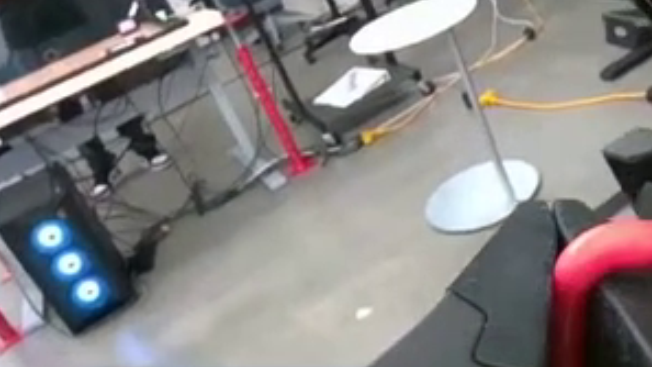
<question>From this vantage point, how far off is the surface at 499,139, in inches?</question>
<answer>Roughly 109.0 inches from the viewpoint.</answer>
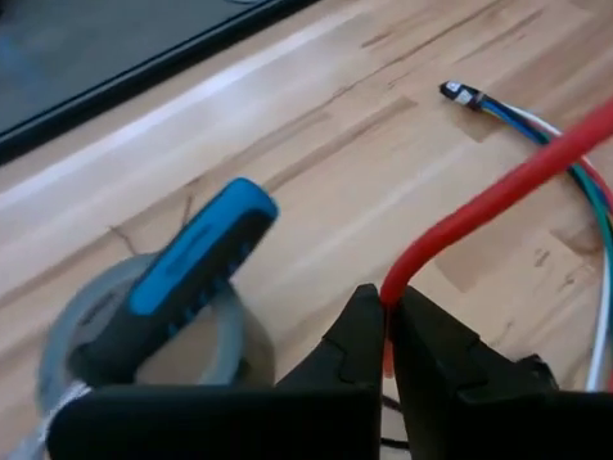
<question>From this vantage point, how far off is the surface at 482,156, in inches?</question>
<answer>Roughly 13.3 inches from the viewpoint.</answer>
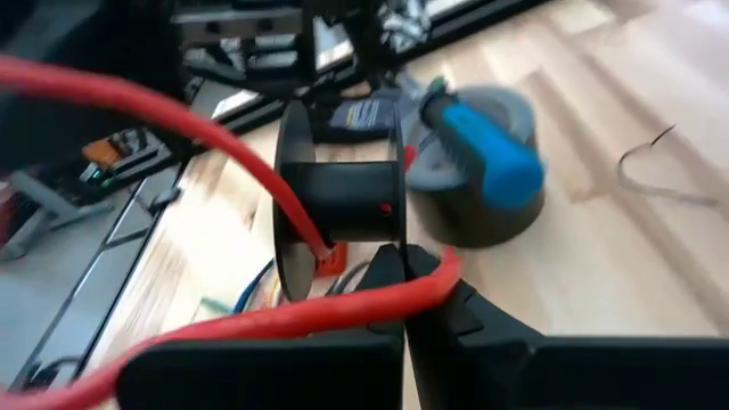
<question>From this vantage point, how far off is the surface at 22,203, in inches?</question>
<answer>Roughly 113.1 inches from the viewpoint.</answer>
